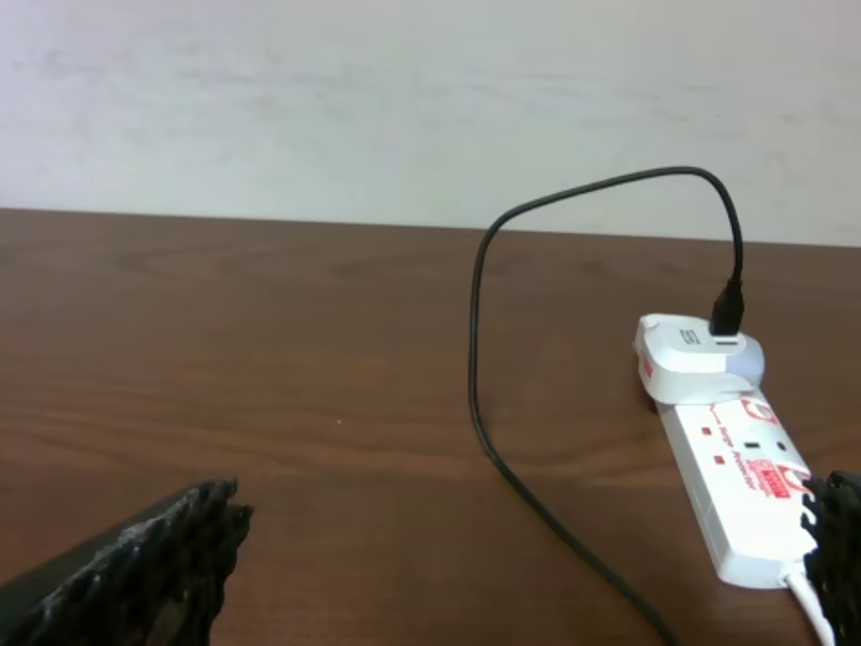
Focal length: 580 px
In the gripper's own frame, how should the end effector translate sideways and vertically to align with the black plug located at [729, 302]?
You'd move 12.9 cm to the right and 6.4 cm down.
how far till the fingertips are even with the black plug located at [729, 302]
25.2 cm forward.
